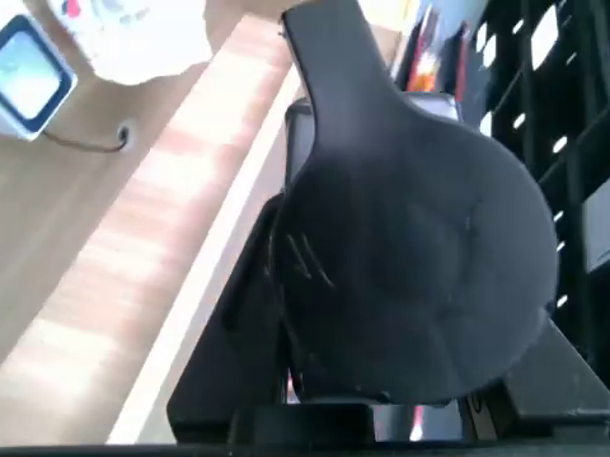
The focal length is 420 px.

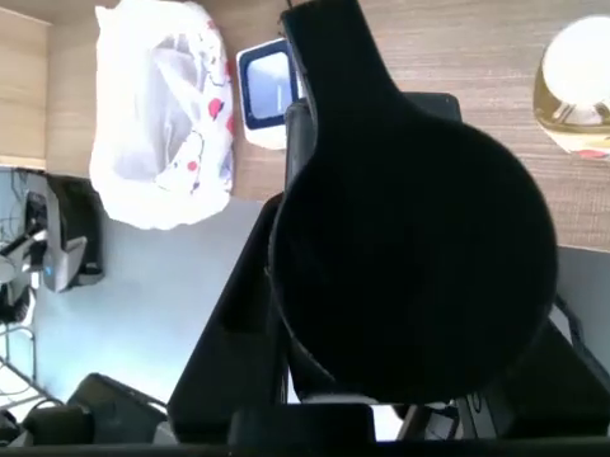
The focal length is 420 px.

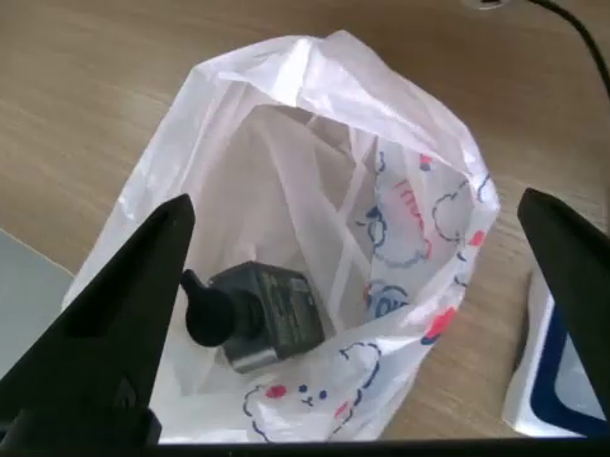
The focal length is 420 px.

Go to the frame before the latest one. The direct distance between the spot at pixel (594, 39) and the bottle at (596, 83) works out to 1.9cm.
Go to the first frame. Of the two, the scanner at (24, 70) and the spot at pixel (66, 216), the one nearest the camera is the scanner at (24, 70).
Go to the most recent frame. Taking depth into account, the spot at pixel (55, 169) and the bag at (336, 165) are 32.5cm apart.
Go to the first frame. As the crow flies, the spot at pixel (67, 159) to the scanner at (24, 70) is 20.1cm.
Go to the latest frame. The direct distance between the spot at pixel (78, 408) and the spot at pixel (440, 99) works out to 33.8cm.
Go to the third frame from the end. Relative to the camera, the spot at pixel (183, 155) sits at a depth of 81.8cm.
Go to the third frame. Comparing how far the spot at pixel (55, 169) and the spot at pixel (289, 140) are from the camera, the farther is the spot at pixel (55, 169).
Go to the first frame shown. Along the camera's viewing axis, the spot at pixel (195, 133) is 84.8cm out.
